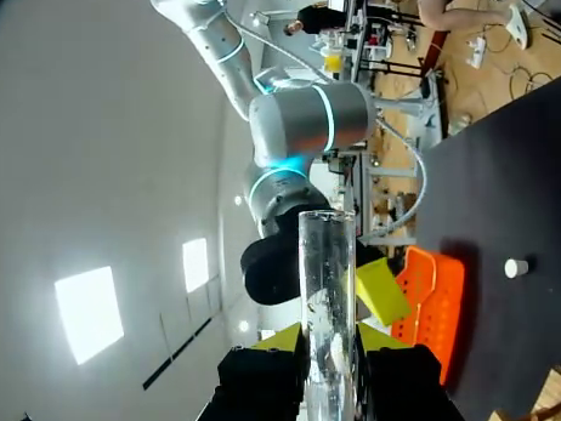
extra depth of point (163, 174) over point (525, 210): 236cm
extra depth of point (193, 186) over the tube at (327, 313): 317cm
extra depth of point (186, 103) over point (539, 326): 273cm
